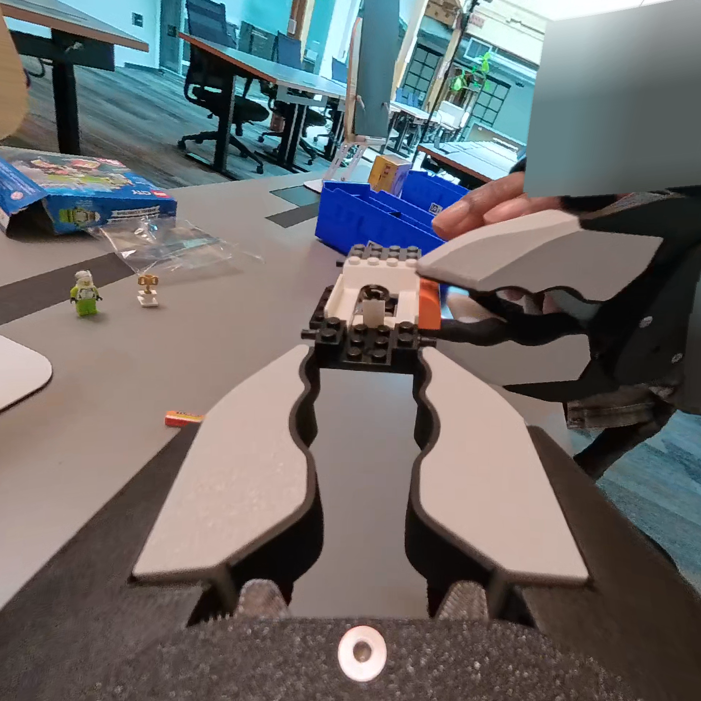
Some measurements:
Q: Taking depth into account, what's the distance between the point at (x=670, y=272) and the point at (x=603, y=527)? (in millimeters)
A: They're about 136 millimeters apart.
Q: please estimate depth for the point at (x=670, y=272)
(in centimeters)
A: I'd estimate 15.4 centimeters.
